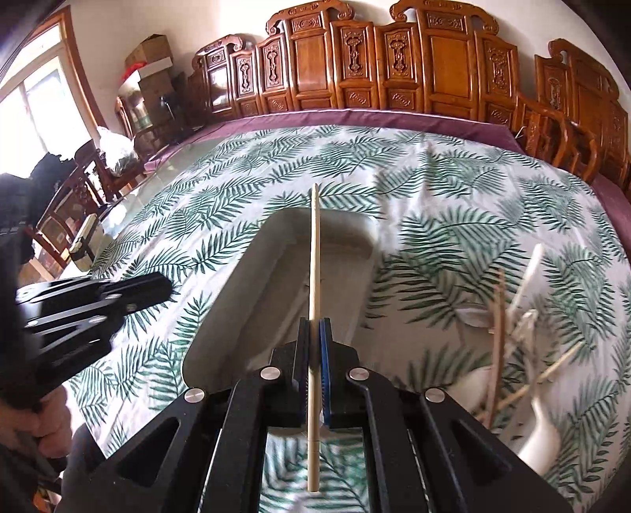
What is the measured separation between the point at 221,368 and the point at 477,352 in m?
0.24

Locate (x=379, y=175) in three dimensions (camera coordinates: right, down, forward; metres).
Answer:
(0.107, -0.148, 0.368)

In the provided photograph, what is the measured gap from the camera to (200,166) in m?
0.57

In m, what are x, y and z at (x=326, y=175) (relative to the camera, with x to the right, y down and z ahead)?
(0.022, -0.157, 0.398)

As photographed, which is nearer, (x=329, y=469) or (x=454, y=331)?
(x=329, y=469)

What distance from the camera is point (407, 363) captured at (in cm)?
18.7

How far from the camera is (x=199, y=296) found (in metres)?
0.28

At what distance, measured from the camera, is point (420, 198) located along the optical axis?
1.036ft

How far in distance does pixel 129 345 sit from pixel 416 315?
0.35 m

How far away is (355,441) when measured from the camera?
0.505ft

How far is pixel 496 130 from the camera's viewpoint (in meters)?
0.69

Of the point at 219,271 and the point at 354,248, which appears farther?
the point at 219,271

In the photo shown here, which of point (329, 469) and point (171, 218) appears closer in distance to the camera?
point (329, 469)

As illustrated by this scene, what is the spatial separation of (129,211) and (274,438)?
671 mm

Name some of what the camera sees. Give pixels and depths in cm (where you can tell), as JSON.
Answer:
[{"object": "tray", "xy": [236, 292], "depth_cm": 22.5}, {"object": "pale wooden chopstick", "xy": [314, 252]}, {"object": "fork", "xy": [512, 315], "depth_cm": 18.4}]

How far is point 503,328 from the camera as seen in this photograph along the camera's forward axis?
0.16 metres

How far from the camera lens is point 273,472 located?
5.68 inches

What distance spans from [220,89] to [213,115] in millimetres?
216
